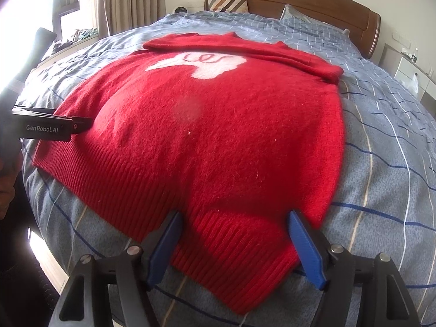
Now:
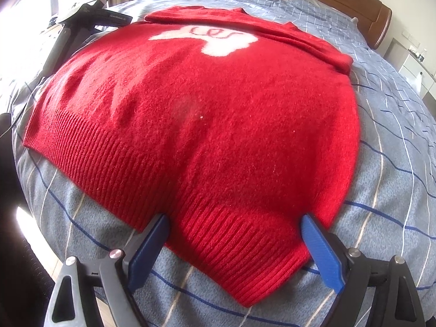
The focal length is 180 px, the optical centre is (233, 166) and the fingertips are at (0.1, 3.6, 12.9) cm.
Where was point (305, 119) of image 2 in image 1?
[287, 128]
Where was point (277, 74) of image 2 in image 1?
[260, 89]
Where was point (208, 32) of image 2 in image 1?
[200, 58]
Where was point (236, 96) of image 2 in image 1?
[220, 112]
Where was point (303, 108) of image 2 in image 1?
[285, 118]
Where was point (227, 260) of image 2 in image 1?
[217, 265]
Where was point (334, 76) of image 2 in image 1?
[321, 87]
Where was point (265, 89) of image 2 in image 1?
[248, 104]
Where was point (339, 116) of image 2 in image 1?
[322, 122]
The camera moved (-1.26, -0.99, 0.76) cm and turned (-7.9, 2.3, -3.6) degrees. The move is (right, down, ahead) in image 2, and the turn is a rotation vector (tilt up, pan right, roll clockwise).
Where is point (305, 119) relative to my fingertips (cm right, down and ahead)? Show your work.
In image 1: (287, 128)
Lens distortion: too large to triangulate
Depth ≈ 11.1 cm
Right of the camera ≈ 4.8 cm
Down from the camera ≈ -3.2 cm
From the fingertips = (right, down, depth) − fingertips = (4.8, -3.2, 11.1) − (0.1, 3.6, 12.9) = (4.7, -6.8, -1.8) cm
Is that point where the fingertips would close? no
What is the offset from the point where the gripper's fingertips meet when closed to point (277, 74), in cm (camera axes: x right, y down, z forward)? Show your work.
In image 1: (260, 89)
Lens distortion: too large to triangulate
Depth ≈ 13.1 cm
Right of the camera ≈ 3.6 cm
Down from the camera ≈ -7.6 cm
From the fingertips = (right, down, depth) − fingertips = (3.6, -7.6, 13.1) − (0.1, 3.6, 12.9) = (3.5, -11.2, 0.2) cm
Is that point where the fingertips would close? no
